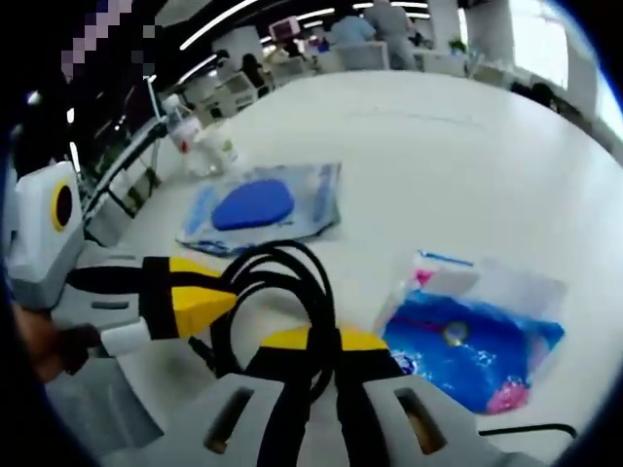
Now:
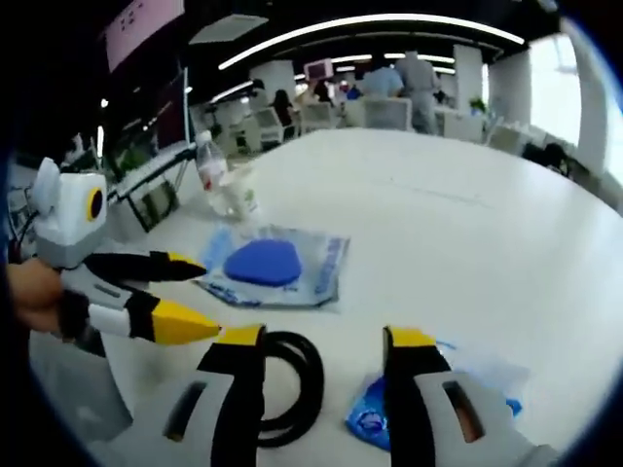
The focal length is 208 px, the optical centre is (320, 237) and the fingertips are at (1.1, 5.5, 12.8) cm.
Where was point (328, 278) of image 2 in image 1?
[325, 204]
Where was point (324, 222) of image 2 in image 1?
[312, 155]
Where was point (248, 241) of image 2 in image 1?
[233, 188]
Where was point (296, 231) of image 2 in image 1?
[283, 167]
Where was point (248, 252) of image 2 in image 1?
[235, 199]
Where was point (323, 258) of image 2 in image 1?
[316, 185]
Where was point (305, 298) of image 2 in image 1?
[302, 229]
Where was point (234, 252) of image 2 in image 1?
[219, 203]
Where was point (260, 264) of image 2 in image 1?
[249, 207]
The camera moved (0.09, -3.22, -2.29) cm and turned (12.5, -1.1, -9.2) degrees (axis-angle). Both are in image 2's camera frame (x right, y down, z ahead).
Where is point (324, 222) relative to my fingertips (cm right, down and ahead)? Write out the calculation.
In image 1: (312, 155)
Lens distortion: too large to triangulate
Depth ≈ 33.0 cm
Right of the camera = (x - centre x) × depth / focal length = (324 - 320) × 33.0 / 208 = 0.6 cm
Down from the camera = (y - centre y) × depth / focal length = (222 - 237) × 33.0 / 208 = -2.4 cm
From the fingertips = (right, down, depth) - fingertips = (0.6, -2.4, 33.0) - (1.1, 5.5, 12.8) = (-0.5, -7.9, 20.2) cm
Between the fingers? no
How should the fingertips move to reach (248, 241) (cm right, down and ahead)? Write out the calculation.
In image 1: (233, 188)
Lens distortion: too large to triangulate
Depth ≈ 30.2 cm
Right of the camera ≈ -10.9 cm
Down from the camera ≈ 0.6 cm
From the fingertips = (right, down, depth) - fingertips = (-10.9, 0.6, 30.2) - (1.1, 5.5, 12.8) = (-12.0, -4.9, 17.4) cm
Between the fingers? no
